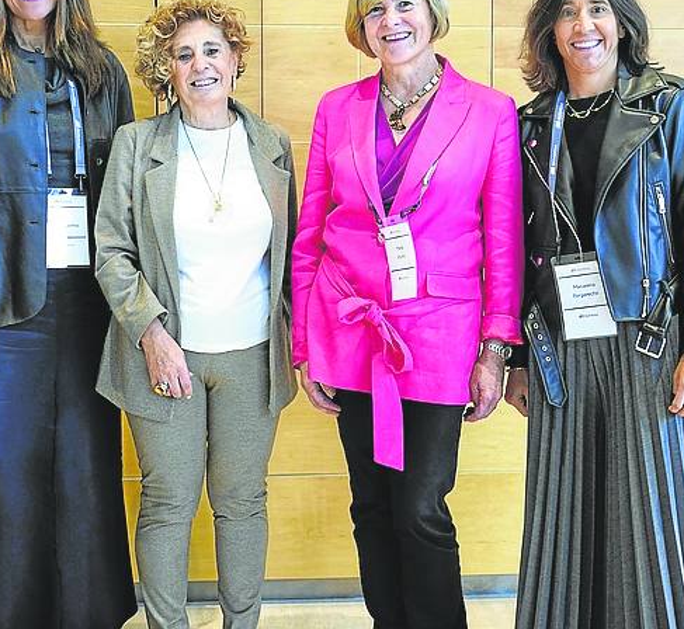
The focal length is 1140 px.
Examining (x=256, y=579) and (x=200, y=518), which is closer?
(x=256, y=579)

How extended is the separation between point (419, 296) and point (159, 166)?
67cm

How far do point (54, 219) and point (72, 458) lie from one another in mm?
566

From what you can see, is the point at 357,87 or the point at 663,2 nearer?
the point at 357,87

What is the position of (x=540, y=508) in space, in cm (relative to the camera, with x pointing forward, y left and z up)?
(253, -44, -43)

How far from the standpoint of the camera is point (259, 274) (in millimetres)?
2647

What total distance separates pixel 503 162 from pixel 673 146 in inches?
14.2

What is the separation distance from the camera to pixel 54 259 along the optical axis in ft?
8.61

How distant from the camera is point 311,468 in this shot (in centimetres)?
349

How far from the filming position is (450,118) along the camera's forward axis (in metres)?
2.48

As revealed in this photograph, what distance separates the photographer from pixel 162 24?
8.52 feet

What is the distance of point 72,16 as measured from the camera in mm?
2619

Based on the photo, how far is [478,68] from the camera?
3393 millimetres

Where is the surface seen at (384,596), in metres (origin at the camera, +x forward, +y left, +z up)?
(2.68, -0.10, -0.66)

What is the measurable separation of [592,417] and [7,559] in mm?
1361

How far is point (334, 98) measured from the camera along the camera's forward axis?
8.64 feet

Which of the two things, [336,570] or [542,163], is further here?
[336,570]

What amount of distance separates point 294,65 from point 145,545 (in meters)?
1.47

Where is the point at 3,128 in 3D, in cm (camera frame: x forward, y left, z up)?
(253, 75, 41)

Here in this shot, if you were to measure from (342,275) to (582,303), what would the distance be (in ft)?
1.74

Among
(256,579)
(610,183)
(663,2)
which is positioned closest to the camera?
(610,183)

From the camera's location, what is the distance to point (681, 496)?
93.8 inches

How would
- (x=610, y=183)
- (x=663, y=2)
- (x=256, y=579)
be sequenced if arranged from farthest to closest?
1. (x=663, y=2)
2. (x=256, y=579)
3. (x=610, y=183)
